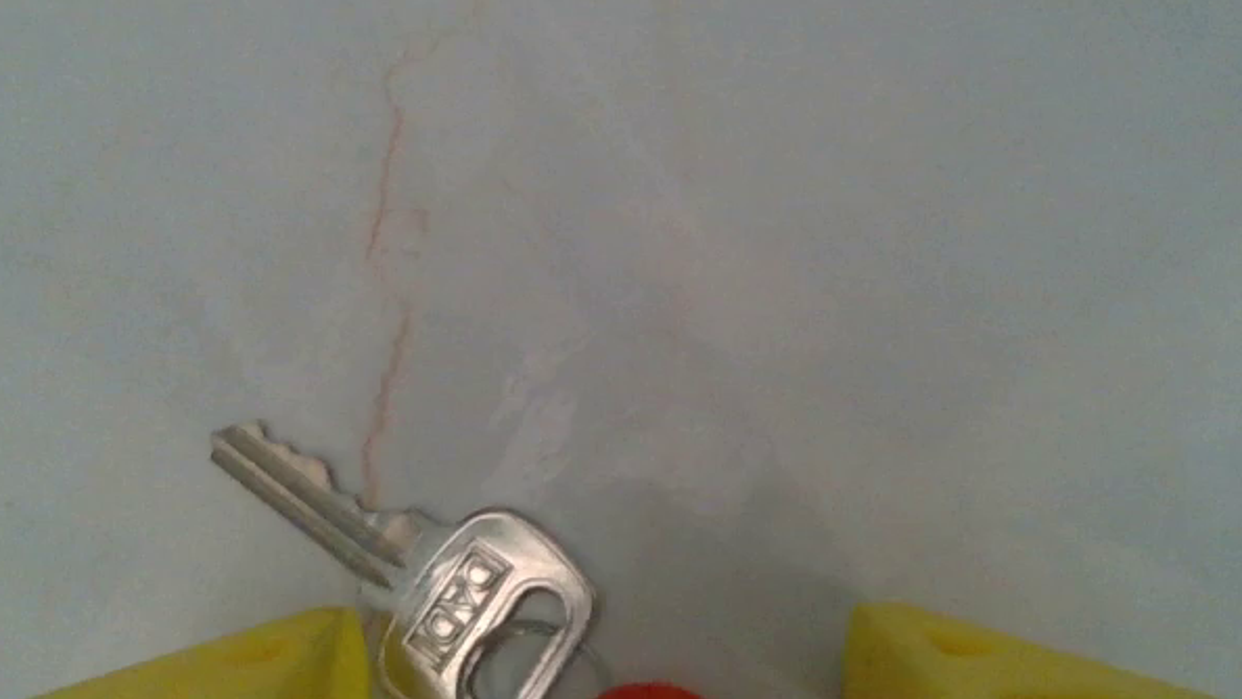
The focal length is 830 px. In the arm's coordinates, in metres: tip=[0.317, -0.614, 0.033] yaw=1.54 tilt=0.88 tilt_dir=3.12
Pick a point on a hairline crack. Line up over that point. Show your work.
Hairline crack: at (383, 189)
Where the gripper would land: (604, 649)
Gap right in the image ≈ -0.031 m
Gap up in the image ≈ 0.063 m
Image right, in the arm's axes = (cos(yaw), sin(yaw)) = (cos(1.54), sin(1.54)) = (0.031, 1.000)
Image up, in the arm's axes = (-sin(yaw), cos(yaw)) = (-1.000, 0.031)
Move = gap right × image right + gap up × image up = -0.031 × (0.031, 1.000) + 0.063 × (-1.000, 0.031) = (-0.064, -0.029) m
Target = tip + move = (0.317, -0.614) + (-0.064, -0.029) = (0.253, -0.643) m
Distance to move = √((-0.064)² + (-0.029)²) = 0.070 m
Lined up before moving (within 0.02 m)? 0.070 ≥ 0.02, so no
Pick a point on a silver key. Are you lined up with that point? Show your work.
Silver key: at (475, 616)
Where the gripper would land: (604, 649)
Gap right in the image ≈ -0.015 m
Gap up in the image ≈ 0.004 m
Image right, in the arm's axes = (cos(yaw), sin(yaw)) = (cos(1.54), sin(1.54)) = (0.031, 1.000)
Image up, in the arm's axes = (-sin(yaw), cos(yaw)) = (-1.000, 0.031)
Move = gap right × image right + gap up × image up = -0.015 × (0.031, 1.000) + 0.004 × (-1.000, 0.031) = (-0.004, -0.015) m
Target = tip + move = (0.317, -0.614) + (-0.004, -0.015) = (0.313, -0.629) m
Distance to move = √((-0.004)² + (-0.015)²) = 0.016 m
Lined up (within 0.02 m)? 0.016 < 0.02, so yes
